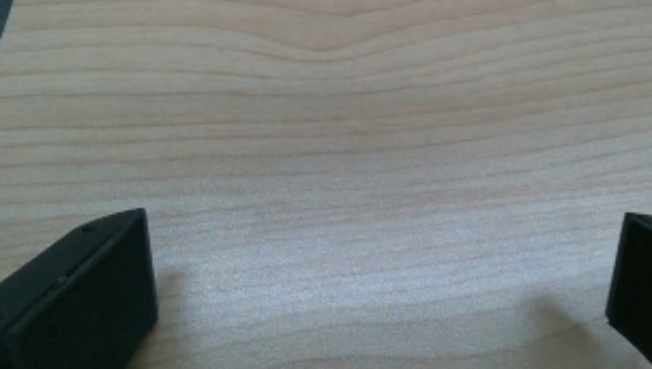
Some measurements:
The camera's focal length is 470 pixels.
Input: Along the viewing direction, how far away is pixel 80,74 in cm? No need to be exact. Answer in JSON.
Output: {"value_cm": 13}
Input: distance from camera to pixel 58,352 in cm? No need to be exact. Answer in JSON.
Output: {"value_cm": 6}
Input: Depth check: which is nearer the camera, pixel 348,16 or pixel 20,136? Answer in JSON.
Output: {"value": "pixel 20,136"}
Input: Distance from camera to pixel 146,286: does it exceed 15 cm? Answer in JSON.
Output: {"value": false}
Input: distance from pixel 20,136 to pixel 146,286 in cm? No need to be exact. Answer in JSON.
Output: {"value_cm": 7}
